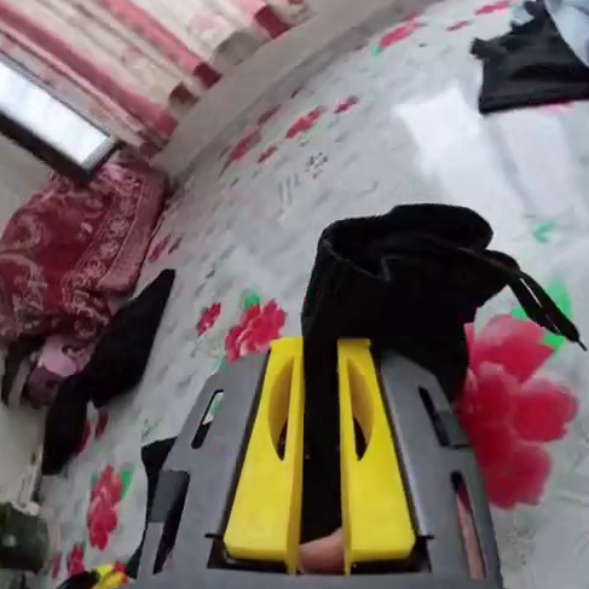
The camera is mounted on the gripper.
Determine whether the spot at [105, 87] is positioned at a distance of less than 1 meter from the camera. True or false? False
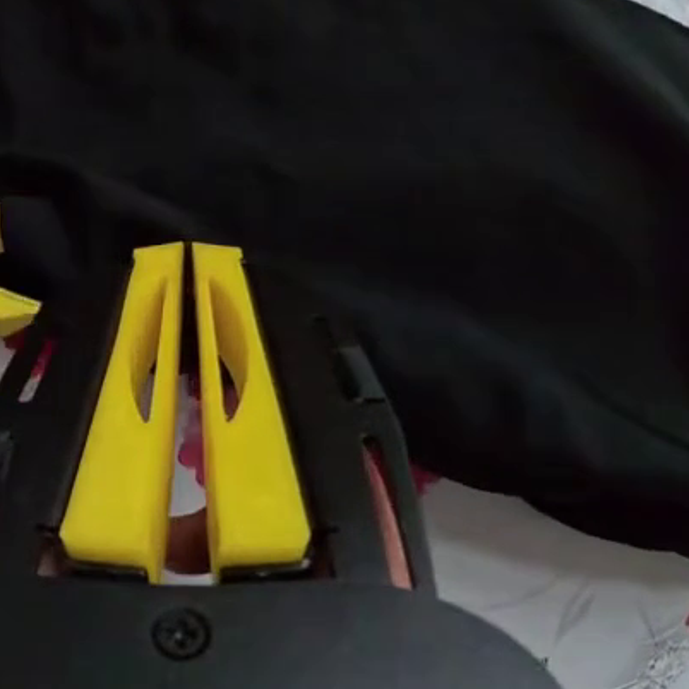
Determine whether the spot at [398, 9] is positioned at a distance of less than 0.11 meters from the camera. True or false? False
